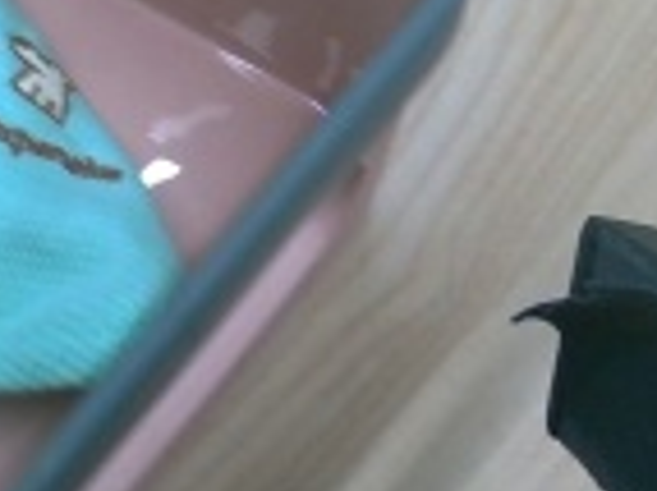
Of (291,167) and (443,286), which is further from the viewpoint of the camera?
(443,286)

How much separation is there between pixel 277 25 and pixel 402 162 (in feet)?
0.148

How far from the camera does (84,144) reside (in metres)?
0.227

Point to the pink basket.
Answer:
(383, 16)

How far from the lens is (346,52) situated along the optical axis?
24.1cm

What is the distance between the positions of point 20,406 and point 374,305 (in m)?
0.084

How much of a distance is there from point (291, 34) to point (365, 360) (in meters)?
0.080

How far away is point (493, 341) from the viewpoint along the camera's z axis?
0.770ft

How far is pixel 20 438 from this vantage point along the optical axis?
21.5cm

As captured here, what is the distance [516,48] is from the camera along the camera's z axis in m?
0.271

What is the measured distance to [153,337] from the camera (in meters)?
0.134

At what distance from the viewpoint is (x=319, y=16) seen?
238 millimetres

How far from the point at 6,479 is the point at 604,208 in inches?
5.97

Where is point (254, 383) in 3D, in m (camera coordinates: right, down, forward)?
(-0.017, 0.031, 0.226)

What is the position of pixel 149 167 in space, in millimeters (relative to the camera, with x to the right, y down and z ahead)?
(-45, -20, 247)

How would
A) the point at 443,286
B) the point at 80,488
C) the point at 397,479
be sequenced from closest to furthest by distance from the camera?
the point at 80,488 < the point at 397,479 < the point at 443,286

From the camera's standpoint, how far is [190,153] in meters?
0.249

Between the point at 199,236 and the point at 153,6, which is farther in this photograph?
the point at 153,6
